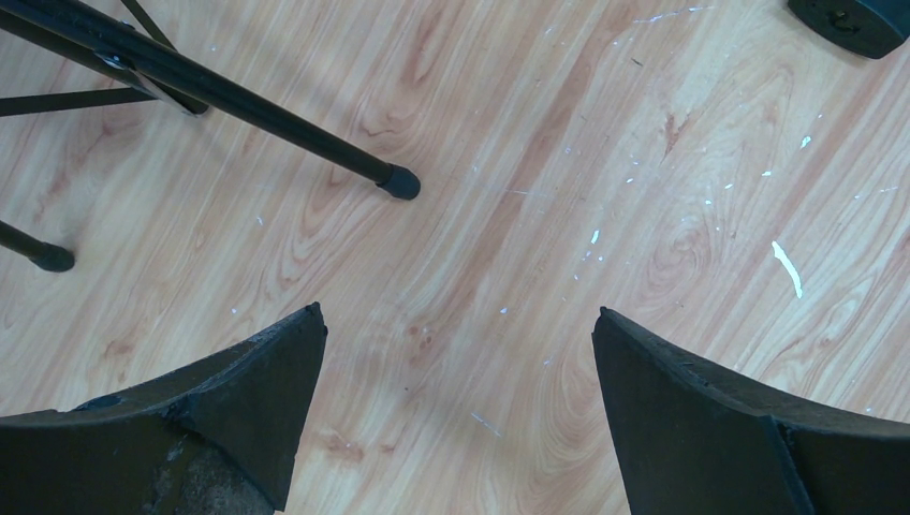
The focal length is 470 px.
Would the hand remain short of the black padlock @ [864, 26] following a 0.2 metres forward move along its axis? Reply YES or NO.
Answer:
NO
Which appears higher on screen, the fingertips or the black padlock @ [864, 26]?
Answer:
the black padlock @ [864, 26]
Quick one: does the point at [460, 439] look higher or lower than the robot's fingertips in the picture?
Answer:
lower
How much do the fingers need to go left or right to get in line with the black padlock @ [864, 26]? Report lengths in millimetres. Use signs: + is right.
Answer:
205
